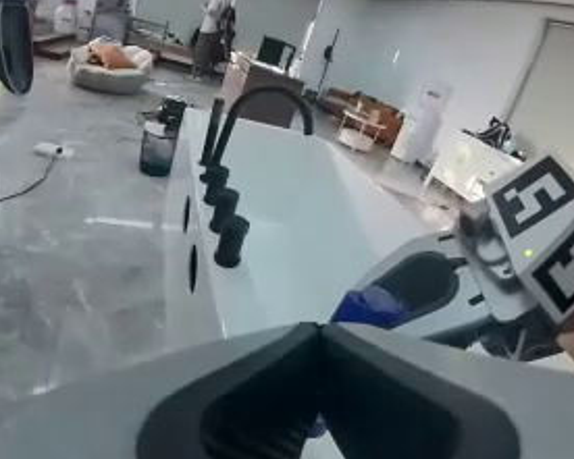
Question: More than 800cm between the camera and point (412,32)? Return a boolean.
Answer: false

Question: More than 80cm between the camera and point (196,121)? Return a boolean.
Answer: true

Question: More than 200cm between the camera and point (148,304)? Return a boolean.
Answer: false

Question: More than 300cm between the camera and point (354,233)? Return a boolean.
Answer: false

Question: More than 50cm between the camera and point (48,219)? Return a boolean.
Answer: true

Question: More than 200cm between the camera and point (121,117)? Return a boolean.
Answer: true

